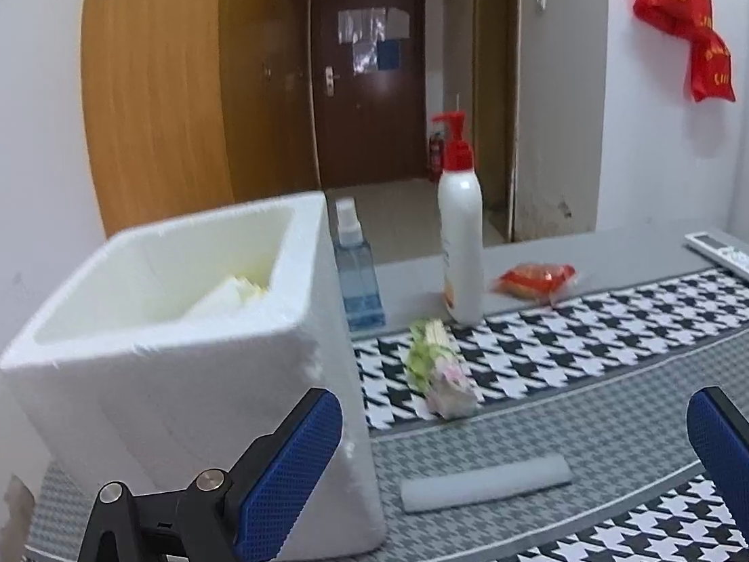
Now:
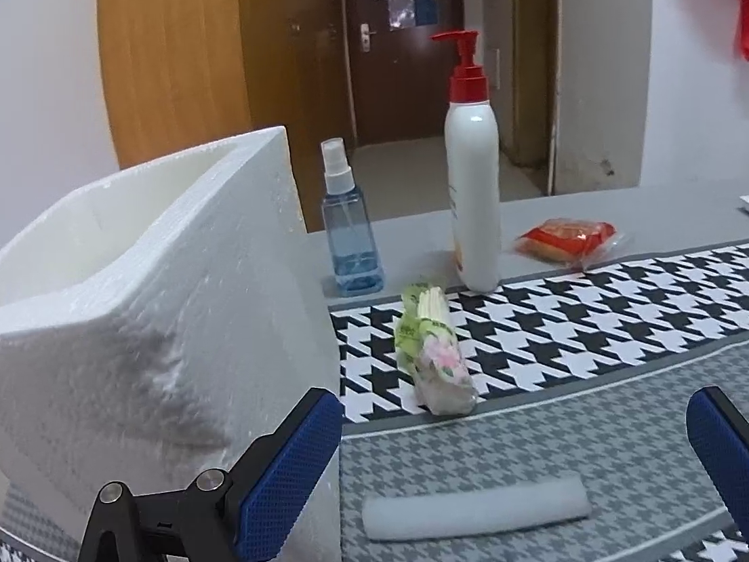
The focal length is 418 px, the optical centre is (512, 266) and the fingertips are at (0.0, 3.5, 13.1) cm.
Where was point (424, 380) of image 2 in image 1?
[437, 391]
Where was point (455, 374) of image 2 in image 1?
[461, 385]
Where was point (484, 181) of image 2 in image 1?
[473, 236]
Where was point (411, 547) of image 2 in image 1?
[439, 515]
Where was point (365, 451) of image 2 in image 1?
[391, 449]
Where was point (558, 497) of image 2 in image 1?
[547, 470]
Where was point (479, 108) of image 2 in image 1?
[467, 175]
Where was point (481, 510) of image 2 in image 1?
[490, 483]
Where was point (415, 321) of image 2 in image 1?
[424, 347]
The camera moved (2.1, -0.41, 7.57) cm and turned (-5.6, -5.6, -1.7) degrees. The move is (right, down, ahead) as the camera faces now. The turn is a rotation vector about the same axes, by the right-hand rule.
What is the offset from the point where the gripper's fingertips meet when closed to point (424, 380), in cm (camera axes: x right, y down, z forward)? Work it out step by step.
Match in image 1: (437, 391)
Lens distortion: small
Corrected for the turn = (437, 391) rotated by (5.6, 5.6, 1.7) degrees = (477, 345)
Parallax in x = 477 - 424 = 53 px
Pixels from centre = 477 - 512 = -35 px
Depth = (focal length × move right - pixels from centre × move ahead) / parallax = (418 × 2.1 - (-35) × 7.57) / 53 = (877.8 - (-264.95)) / 53 = 1142.75 / 53 = 21.6 cm
Right of the camera ≈ -4.7 cm
Down from the camera ≈ 6.1 cm
From the fingertips = (right, down, depth) - fingertips = (-4.7, 6.1, 21.6) - (0.0, 3.5, 13.1) = (-4.7, 2.6, 8.5) cm
Between the fingers? no
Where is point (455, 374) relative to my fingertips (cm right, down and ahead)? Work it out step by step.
Match in image 1: (461, 385)
Lens distortion: small
Corrected for the turn = (461, 385) rotated by (5.6, 5.6, 1.7) degrees = (500, 340)
Parallax in x = 500 - 455 = 45 px
Pixels from centre = 500 - 512 = -12 px
Depth = (focal length × move right - pixels from centre × move ahead) / parallax = (418 × 2.1 - (-12) × 7.57) / 45 = (877.8 - (-90.84)) / 45 = 968.64 / 45 = 21.5 cm
Right of the camera ≈ -3.0 cm
Down from the camera ≈ 5.7 cm
From the fingertips = (right, down, depth) - fingertips = (-3.0, 5.7, 21.5) - (0.0, 3.5, 13.1) = (-3.0, 2.2, 8.4) cm
Between the fingers? no
